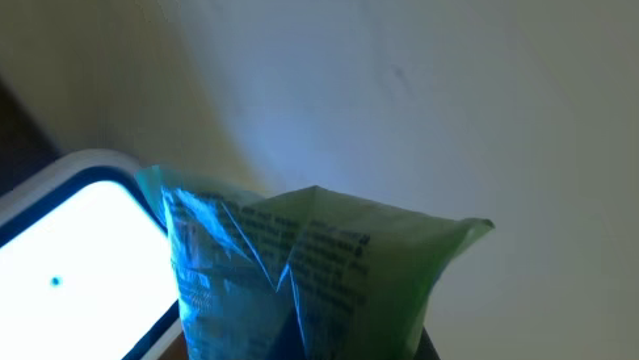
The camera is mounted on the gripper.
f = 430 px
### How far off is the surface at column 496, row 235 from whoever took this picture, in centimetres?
19.6

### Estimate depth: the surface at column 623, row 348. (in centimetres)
20.3

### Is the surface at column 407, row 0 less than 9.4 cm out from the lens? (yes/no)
no

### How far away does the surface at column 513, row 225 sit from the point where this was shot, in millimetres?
190

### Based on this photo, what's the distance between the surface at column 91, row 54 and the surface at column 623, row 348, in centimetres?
30.4

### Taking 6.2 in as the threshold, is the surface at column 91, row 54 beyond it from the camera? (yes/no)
yes

